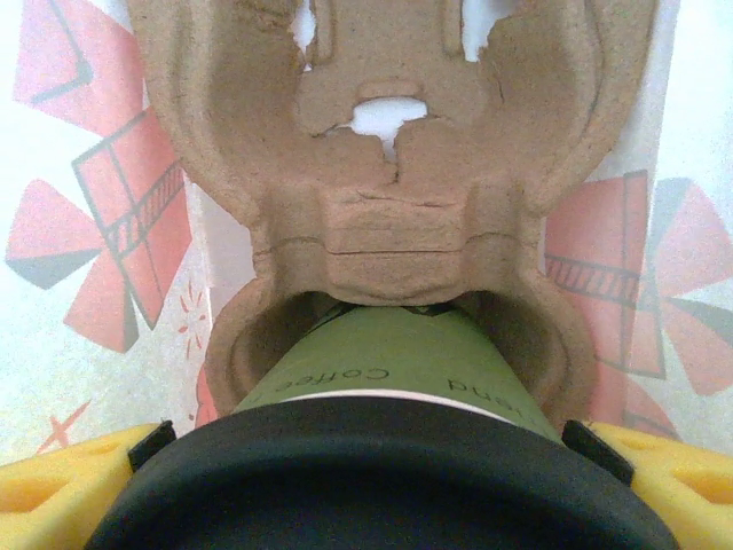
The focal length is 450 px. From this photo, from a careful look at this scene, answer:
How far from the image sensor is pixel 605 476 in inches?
2.25

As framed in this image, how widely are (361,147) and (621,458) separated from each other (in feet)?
0.34

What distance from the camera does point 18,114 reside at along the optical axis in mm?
79

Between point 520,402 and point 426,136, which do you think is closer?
point 520,402

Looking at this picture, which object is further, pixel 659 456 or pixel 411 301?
pixel 411 301

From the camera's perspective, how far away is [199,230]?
15.5 centimetres

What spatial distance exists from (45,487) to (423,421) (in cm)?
6.2

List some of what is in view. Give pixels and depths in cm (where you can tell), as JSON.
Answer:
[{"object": "black lid", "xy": [378, 481], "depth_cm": 5.1}, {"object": "brown pulp carrier", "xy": [389, 172]}, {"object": "takeout coffee", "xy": [378, 355], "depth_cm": 7.7}]

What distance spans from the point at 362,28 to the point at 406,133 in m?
0.03

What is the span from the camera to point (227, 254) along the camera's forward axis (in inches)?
6.22

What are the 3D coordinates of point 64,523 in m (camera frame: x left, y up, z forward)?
(0.041, -0.034, 0.062)

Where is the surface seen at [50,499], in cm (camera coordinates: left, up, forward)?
(4.4, -3.2, 6.3)

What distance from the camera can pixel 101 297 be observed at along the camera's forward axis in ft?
0.32

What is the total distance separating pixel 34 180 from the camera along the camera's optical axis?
0.08 meters

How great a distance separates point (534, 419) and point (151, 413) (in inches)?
3.71

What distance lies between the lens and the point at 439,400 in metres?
0.06

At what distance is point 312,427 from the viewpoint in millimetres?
52

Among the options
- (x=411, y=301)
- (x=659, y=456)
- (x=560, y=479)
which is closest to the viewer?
(x=560, y=479)
